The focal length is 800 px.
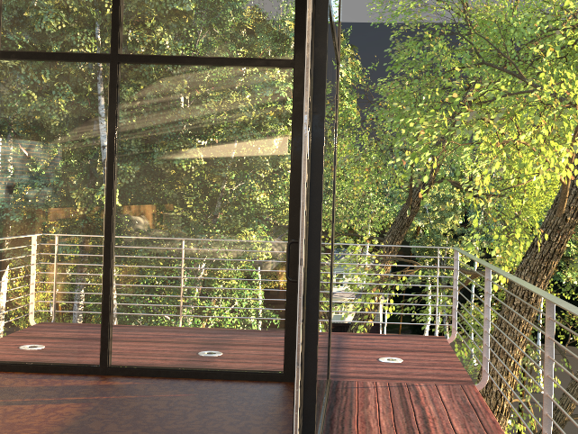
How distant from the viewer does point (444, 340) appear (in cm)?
658

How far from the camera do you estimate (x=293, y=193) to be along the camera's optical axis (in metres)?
5.02

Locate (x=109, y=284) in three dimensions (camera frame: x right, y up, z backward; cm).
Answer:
(-113, -43, -514)

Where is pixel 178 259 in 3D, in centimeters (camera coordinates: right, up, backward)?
(-69, -27, -511)

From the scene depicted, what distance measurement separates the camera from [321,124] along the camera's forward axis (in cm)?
319

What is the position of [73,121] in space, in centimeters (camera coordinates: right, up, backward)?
(-136, 61, -514)

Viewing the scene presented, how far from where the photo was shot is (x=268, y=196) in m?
5.04

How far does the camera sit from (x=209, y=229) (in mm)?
5084

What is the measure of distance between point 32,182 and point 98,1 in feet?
4.01

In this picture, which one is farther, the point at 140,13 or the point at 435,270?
the point at 435,270

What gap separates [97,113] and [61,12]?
69 cm

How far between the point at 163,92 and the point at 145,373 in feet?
5.84

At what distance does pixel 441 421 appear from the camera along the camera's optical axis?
165 inches

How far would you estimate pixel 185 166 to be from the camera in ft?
16.7

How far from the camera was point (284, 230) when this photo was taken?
504 cm

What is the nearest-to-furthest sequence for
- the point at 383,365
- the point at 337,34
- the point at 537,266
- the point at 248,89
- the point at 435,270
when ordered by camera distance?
1. the point at 337,34
2. the point at 248,89
3. the point at 383,365
4. the point at 537,266
5. the point at 435,270

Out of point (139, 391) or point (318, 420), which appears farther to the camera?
point (139, 391)

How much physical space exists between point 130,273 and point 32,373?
2.89ft

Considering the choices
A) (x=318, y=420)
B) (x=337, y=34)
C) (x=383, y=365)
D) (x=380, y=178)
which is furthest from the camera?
(x=380, y=178)

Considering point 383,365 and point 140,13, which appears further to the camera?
point 383,365

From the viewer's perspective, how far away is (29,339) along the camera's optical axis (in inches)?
205

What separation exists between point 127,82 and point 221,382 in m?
1.98

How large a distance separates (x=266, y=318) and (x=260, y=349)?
20cm
